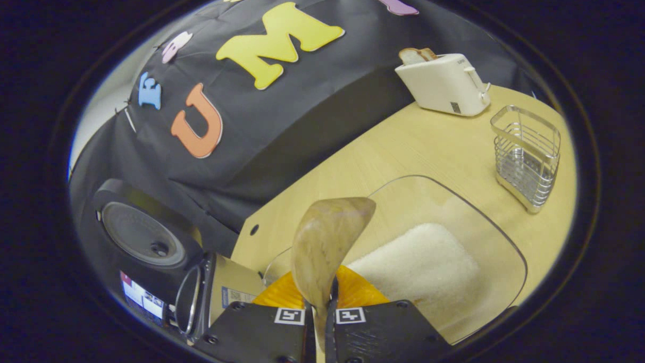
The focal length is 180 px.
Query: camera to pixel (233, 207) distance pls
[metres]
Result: 0.838
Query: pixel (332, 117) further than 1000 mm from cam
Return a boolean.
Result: False
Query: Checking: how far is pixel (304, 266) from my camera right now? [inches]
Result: 3.0
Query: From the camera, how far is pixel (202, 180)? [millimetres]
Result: 711
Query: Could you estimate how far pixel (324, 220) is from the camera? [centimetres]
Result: 8.0
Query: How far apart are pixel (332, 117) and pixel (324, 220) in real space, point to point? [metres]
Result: 0.518
